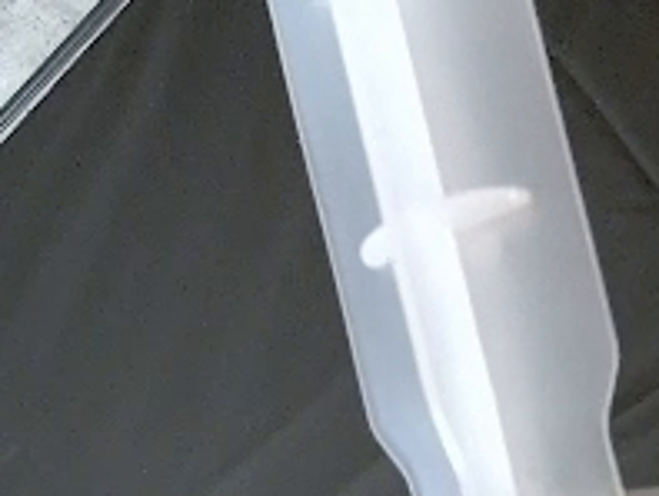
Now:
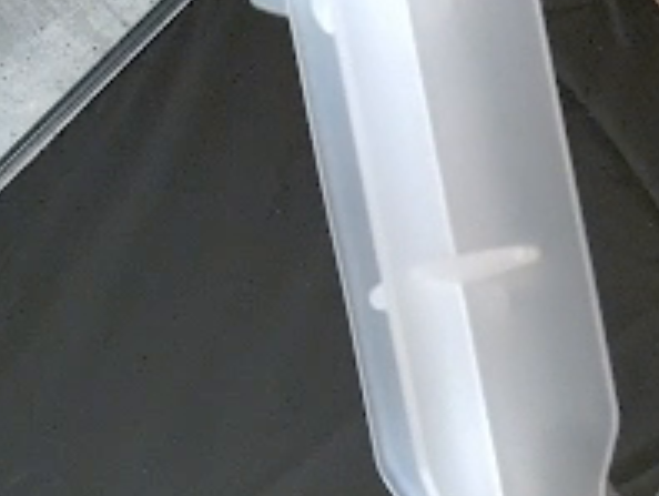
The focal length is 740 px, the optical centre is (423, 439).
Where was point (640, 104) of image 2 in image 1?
[611, 53]
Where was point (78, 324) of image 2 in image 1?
[62, 298]
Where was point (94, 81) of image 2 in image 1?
[67, 54]
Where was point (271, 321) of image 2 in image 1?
[254, 285]
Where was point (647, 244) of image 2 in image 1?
[621, 190]
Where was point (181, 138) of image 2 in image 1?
[157, 107]
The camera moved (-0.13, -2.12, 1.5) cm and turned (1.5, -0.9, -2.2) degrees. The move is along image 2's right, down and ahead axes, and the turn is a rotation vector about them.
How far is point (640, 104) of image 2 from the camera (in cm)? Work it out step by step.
Match in image 1: (611, 53)
Lens distortion: small, but non-square pixels can throw off triangulation
Depth by eye ≈ 63.3 cm
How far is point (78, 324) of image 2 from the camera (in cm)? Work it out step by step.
Match in image 1: (62, 298)
Lens distortion: small, but non-square pixels can throw off triangulation
Depth by eye ≈ 86.9 cm
